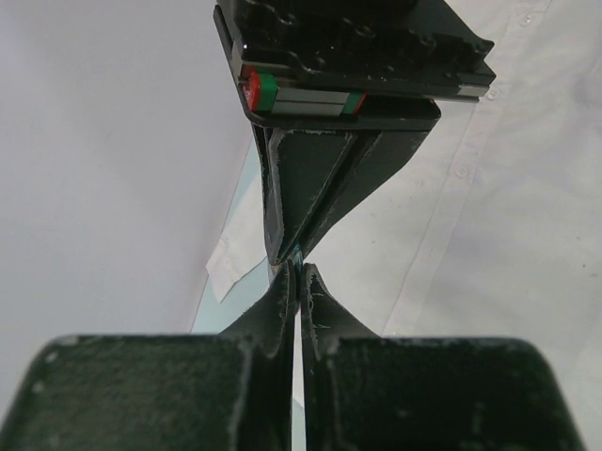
Using depth, how far is the spot at pixel <444, 305> from the spot at pixel <151, 57>? Measure in cm. Number only.
Answer: 55.9
How far away does the spot at pixel <580, 190> sit from the point where this was shot? Measure in cm. Number only.
Answer: 30.4
How much distance lies between the spot at pixel <155, 256> and the spot at pixel <538, 222>, point to point? Measure in cm. Number only.
Answer: 56.7
For this image, determine the depth of the spot at pixel <538, 222>. Measure in cm. Number only.
Answer: 32.1
Which is farther from the spot the photo was taken from, the spot at pixel <151, 57> or the spot at pixel <444, 305>?
Answer: spot at pixel <151, 57>
Which is closest to the camera between the spot at pixel <427, 226> and the spot at pixel <33, 113>?
Answer: spot at pixel <427, 226>
depth from camera for the spot at pixel <155, 256>
Measure in cm. Number only.
Answer: 64.0
For the log: distance between the spot at pixel <33, 113> and the spot at pixel <427, 226>? Measure in cm. Number only.
Answer: 53.2
